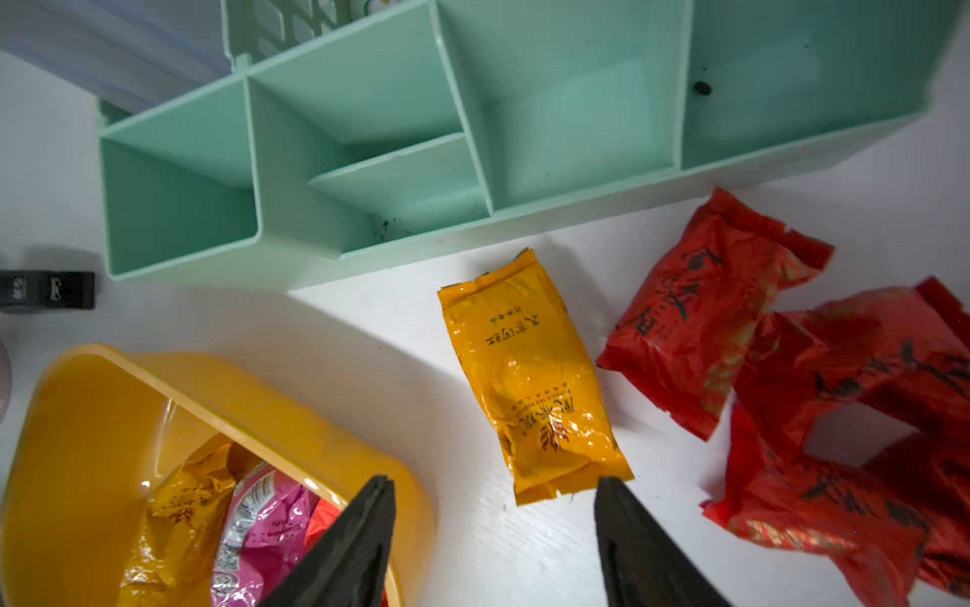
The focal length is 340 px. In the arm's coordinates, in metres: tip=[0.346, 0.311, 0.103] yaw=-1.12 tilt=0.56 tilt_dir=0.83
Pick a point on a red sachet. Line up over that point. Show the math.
Red sachet: at (678, 342)
Where the gripper would land: (516, 430)
Offset right in the picture ≈ 0.069 m
Offset up in the picture ≈ 0.038 m
Picture right, in the arm's axes = (cos(yaw), sin(yaw)) = (cos(-1.12), sin(-1.12)) = (0.436, -0.900)
Picture up, in the arm's axes = (-sin(yaw), cos(yaw)) = (0.900, 0.436)
Move = offset right × picture right + offset up × picture up = 0.069 × (0.436, -0.900) + 0.038 × (0.900, 0.436) = (0.064, -0.046) m
Goal = tip + move = (0.346, 0.311) + (0.064, -0.046) = (0.410, 0.265) m
Length of the move = √(0.064² + (-0.046)²) = 0.079 m
Already lined up (within 0.02 m)? 0.079 ≥ 0.02, so no
